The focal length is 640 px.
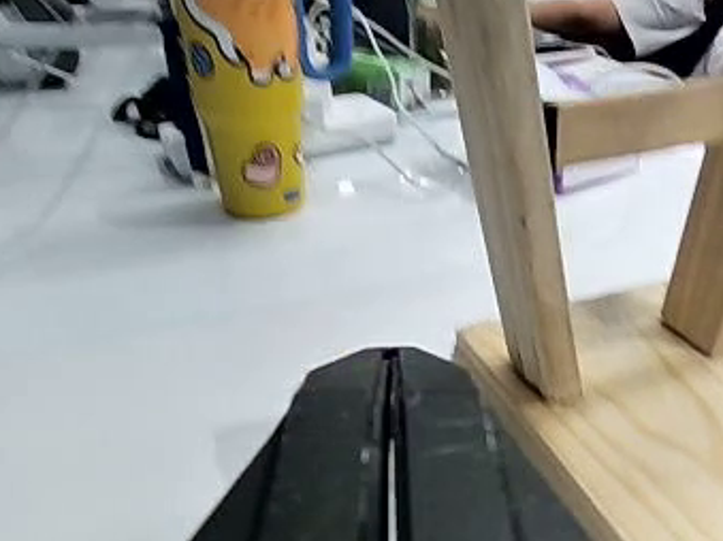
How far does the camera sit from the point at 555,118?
23.9cm

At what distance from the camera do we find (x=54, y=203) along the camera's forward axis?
1.835ft

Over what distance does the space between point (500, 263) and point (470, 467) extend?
0.653 ft

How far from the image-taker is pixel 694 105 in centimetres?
25.2

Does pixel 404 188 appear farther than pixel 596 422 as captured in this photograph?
Yes

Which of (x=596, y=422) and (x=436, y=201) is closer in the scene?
(x=596, y=422)

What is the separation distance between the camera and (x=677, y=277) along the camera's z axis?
30.3cm

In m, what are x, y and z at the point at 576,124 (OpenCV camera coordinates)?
(0.080, -0.054, 0.241)

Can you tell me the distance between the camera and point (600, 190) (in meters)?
0.538

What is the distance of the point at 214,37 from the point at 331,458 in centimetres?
43.8

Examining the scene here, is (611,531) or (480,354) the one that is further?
(480,354)

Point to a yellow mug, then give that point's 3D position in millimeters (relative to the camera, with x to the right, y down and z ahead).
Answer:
(248,45), at (-77, -153, 460)

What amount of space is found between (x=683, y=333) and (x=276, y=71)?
0.325 metres

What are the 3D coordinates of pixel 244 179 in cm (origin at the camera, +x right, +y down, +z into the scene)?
(-9.1, -6.9, 51.1)

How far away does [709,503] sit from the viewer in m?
0.223

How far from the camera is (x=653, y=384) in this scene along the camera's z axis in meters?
0.278

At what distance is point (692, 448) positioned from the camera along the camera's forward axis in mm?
246

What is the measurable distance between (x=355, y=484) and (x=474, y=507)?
0.012 m
